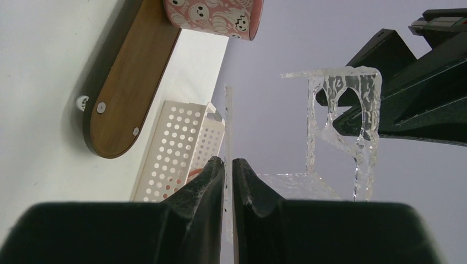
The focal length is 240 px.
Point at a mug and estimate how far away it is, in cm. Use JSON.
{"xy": [226, 17], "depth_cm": 28.9}
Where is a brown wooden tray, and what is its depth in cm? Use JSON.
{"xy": [129, 67], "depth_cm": 27.1}
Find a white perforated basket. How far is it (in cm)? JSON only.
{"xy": [189, 134], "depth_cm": 41.0}
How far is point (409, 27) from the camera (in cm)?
18.5
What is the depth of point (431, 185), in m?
0.627
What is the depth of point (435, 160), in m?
0.631
